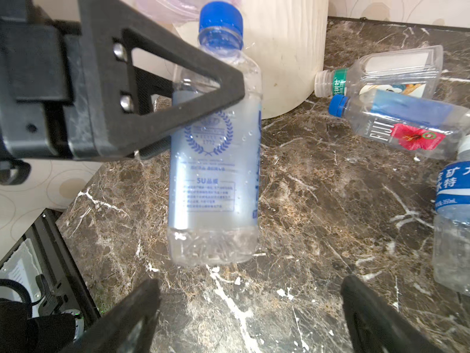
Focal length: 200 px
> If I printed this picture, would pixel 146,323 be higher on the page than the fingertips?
no
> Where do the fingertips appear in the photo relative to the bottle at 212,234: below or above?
below
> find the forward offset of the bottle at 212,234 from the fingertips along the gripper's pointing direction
approx. 3.3 cm
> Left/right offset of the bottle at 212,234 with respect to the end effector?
left: 2.2 cm
